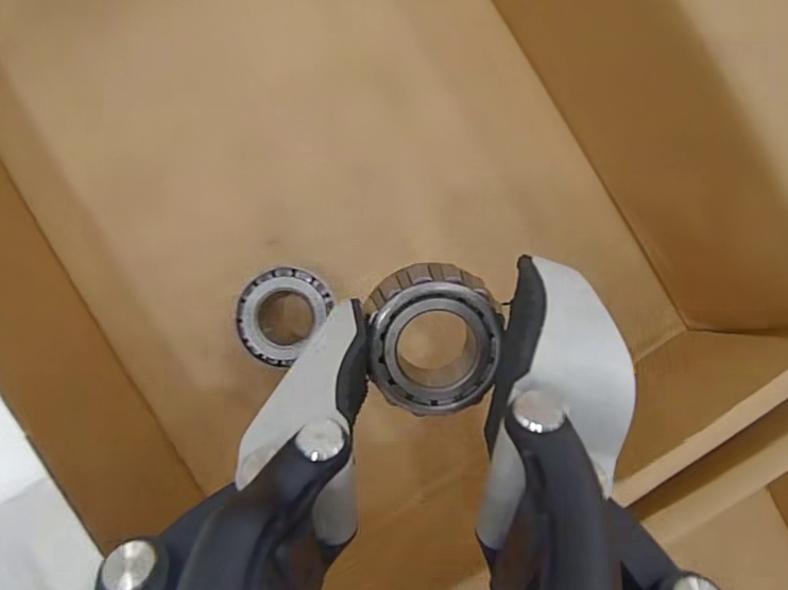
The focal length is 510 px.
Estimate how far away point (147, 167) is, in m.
0.194
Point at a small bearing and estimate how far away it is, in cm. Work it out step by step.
Position in the image: (411, 293)
Edge pixels: (431, 263), (439, 412)
Apparent size = √((439 − 431)² + (412 − 263)²) = 149 px
Real size ≈ 3.7 cm
Distance from the camera = focal length × real size / apparent size = 510 × 3.7 / 149 = 12.7 cm
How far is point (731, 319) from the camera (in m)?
0.170
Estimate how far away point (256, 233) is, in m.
0.195
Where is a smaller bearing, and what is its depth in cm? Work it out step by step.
Position in the image: (274, 340)
Edge pixels: (249, 352), (308, 271)
Apparent size = √((308 − 249)² + (352 − 271)²) = 100 px
Real size ≈ 3.6 cm
Distance from the camera = focal length × real size / apparent size = 510 × 3.6 / 100 = 18.4 cm
